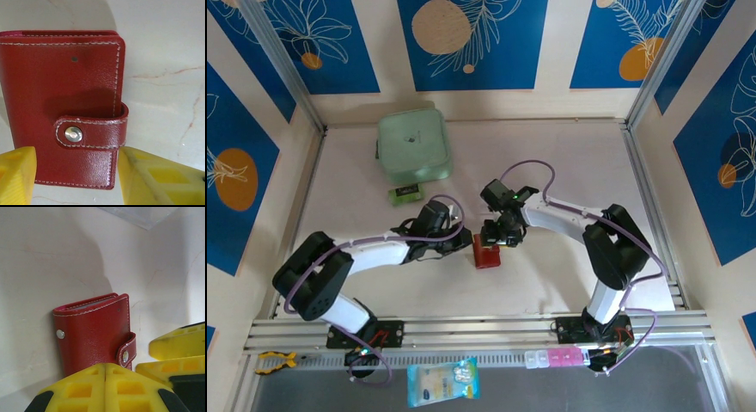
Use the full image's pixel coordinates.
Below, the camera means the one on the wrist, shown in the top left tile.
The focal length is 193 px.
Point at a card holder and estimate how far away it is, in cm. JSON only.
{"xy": [61, 82], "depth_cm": 10.2}
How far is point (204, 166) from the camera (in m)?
0.119
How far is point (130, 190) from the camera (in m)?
0.075
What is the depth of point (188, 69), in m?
0.099
